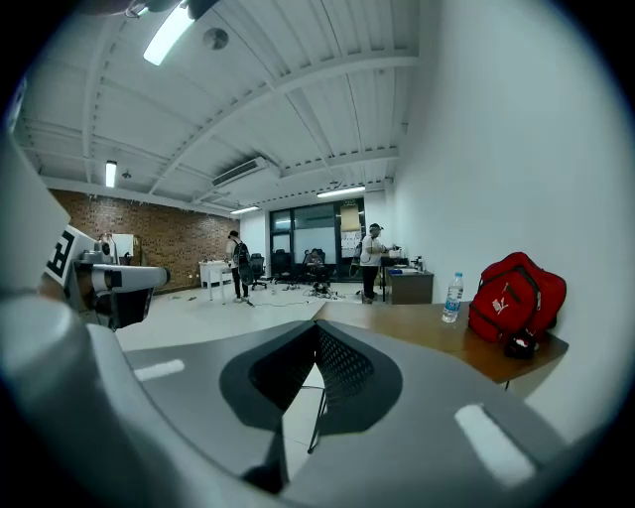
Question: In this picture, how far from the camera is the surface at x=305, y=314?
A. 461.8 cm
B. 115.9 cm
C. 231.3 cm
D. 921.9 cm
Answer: C

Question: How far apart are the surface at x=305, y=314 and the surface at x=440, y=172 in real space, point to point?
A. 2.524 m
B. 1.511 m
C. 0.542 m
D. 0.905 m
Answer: A

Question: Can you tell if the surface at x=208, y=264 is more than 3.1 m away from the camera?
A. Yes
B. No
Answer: A

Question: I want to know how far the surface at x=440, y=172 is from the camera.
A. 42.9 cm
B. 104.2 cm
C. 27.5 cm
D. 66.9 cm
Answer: B

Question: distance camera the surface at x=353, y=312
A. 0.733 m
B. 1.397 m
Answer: A

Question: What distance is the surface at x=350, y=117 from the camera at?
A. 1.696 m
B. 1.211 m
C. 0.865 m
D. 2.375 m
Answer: A

